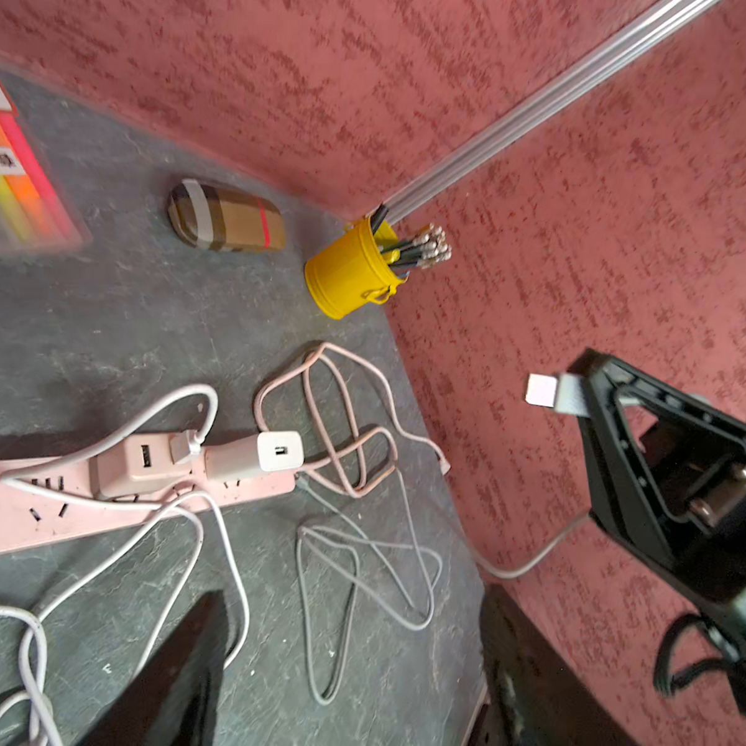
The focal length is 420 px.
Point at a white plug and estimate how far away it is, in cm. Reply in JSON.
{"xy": [264, 454], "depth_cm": 29.5}
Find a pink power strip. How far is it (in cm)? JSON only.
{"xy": [15, 519], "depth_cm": 22.0}
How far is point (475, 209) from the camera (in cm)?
76.2
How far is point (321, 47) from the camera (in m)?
0.45
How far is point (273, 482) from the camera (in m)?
0.37
